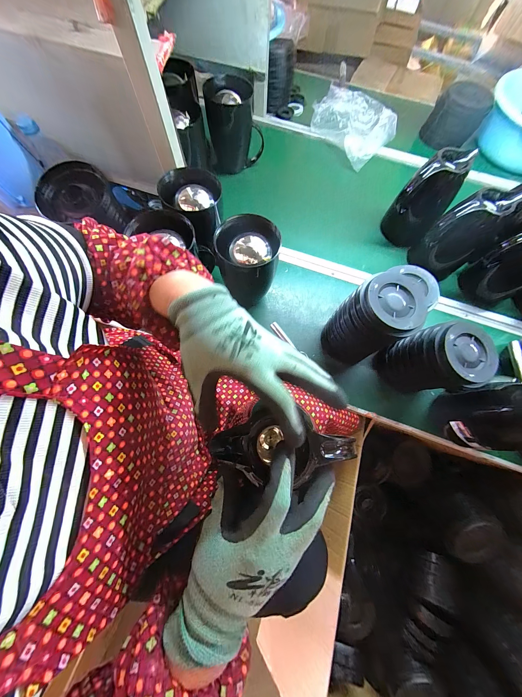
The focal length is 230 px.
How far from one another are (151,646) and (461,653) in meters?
0.77

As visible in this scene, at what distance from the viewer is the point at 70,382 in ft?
0.63

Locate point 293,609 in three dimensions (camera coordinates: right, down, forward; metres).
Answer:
(0.051, 0.403, 0.358)

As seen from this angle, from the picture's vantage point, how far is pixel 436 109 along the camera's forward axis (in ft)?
2.67

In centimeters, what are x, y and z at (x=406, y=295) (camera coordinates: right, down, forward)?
(25.6, -9.4, 41.0)

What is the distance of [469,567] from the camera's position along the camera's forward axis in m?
0.55

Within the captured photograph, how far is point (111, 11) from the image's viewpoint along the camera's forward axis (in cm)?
31.6

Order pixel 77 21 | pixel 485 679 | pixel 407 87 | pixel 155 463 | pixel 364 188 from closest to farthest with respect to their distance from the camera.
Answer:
pixel 155 463 → pixel 77 21 → pixel 485 679 → pixel 364 188 → pixel 407 87

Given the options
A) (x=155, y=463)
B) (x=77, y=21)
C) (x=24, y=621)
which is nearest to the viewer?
(x=24, y=621)

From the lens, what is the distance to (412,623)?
20.98 inches

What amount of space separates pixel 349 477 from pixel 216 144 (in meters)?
0.99

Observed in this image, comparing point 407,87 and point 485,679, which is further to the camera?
point 407,87

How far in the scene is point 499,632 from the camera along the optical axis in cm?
49.4

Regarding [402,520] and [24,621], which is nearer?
[24,621]

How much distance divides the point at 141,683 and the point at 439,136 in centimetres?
142.9

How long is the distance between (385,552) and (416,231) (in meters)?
0.88

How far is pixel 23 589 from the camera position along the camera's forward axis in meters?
0.16

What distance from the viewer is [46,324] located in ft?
0.64

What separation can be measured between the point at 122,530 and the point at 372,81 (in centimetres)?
201.1

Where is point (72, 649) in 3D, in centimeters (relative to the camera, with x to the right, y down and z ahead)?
(-14.5, 23.1, 17.8)

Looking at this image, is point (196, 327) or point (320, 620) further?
point (320, 620)

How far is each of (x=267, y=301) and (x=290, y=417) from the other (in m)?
0.44

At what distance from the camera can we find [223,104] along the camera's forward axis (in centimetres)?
60.7
